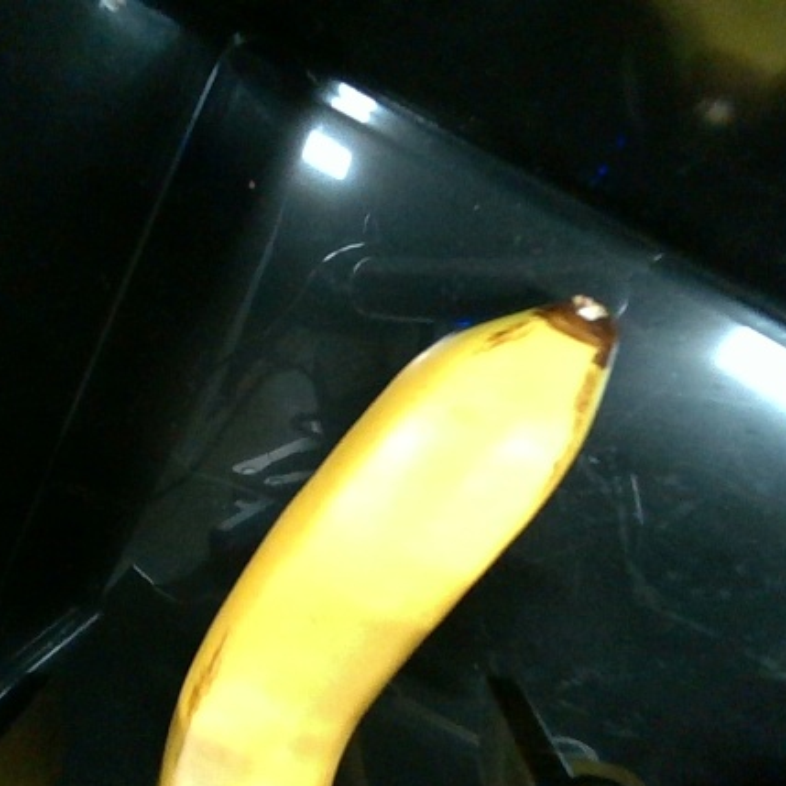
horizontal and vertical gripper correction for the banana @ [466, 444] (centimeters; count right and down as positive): (3, -7)
